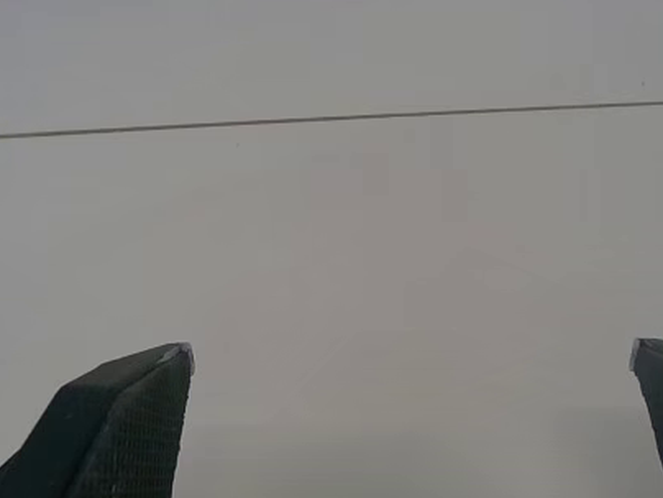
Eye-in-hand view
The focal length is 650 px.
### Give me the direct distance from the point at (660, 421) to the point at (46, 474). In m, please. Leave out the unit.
0.080

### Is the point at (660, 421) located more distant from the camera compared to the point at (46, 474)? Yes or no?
yes

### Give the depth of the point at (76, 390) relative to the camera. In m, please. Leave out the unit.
0.076

